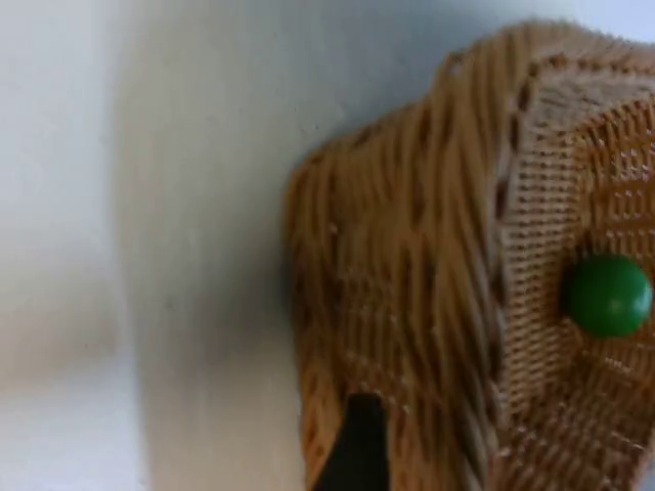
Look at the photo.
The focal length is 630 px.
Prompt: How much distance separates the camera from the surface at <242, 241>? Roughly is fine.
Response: The scene depth at the surface at <242, 241> is 16 cm.

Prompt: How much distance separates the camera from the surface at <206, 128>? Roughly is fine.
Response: The scene depth at the surface at <206, 128> is 15 cm.

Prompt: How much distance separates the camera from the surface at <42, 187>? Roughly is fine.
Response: The scene depth at the surface at <42, 187> is 12 cm.

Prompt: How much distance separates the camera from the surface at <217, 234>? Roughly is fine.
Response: The scene depth at the surface at <217, 234> is 16 cm.

